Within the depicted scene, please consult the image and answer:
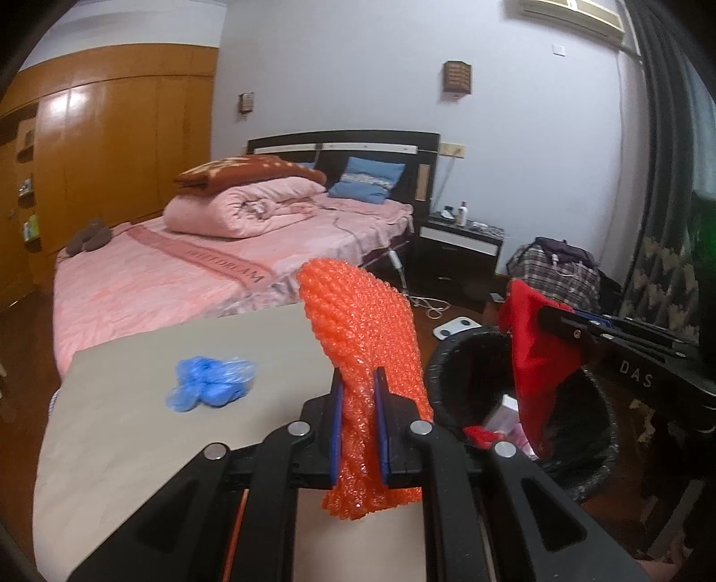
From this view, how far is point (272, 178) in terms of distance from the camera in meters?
1.126

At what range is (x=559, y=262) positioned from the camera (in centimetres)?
125.4

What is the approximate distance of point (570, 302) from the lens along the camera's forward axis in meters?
1.292

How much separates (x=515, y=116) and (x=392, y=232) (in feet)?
3.886

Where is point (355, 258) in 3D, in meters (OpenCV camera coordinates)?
(-0.009, -0.219, 1.260)

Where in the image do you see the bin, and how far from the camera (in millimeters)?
(466,372), 441 millimeters

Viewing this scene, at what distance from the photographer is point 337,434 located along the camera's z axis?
0.081 m

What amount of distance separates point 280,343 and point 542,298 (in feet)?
1.230

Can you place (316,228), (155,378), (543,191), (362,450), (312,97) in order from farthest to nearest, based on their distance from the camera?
(312,97)
(543,191)
(316,228)
(155,378)
(362,450)

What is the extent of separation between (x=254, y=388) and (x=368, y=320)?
0.257m

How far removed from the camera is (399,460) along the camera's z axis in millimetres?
70

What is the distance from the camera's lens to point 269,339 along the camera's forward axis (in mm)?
434

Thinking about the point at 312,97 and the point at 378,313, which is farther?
the point at 312,97

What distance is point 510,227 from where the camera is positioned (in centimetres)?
157.5

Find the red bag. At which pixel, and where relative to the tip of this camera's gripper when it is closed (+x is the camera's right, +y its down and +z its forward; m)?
[533, 354], offset (0.123, -0.001, 0.031)

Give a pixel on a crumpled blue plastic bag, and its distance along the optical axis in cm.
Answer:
(210, 383), 30.0 cm

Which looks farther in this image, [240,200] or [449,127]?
[449,127]

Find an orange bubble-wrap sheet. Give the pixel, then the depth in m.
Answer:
(367, 331), 0.150 m

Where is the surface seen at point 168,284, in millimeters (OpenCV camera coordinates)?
(-590, -66, 705)

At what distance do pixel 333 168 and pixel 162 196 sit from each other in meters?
2.110

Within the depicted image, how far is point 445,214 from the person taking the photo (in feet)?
5.269
